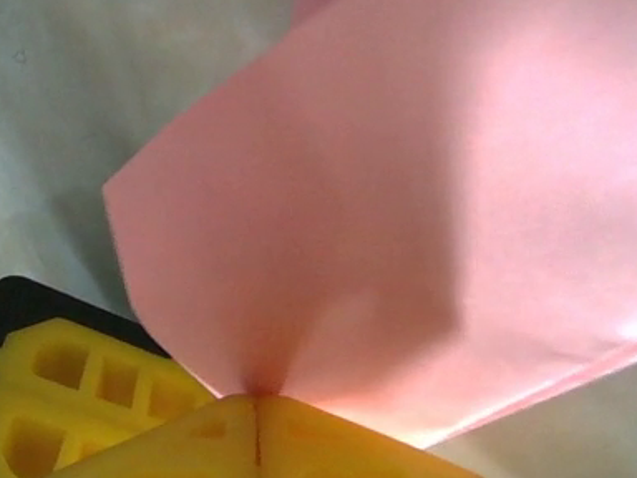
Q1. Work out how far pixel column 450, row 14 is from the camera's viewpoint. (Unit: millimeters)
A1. Approximately 70 mm.

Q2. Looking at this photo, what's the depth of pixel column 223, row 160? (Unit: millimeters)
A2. Roughly 89 mm.

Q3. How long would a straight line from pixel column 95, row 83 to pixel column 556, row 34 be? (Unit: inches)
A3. Roughly 3.9 in in a straight line.

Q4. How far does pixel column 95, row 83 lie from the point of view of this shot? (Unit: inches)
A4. I'd say 5.3 in.

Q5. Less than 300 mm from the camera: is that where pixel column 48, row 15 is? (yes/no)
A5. Yes

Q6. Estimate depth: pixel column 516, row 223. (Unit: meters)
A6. 0.074 m or so.

